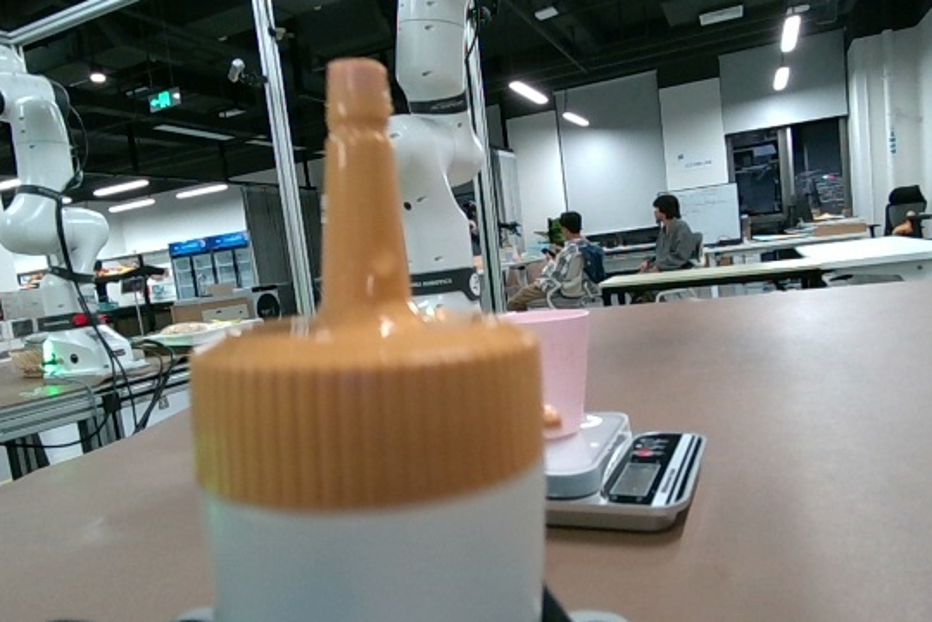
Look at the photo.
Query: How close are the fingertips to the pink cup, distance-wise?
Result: 29.1cm
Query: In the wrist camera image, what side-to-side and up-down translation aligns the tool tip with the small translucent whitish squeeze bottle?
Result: 0.1cm to the left, 5.6cm up
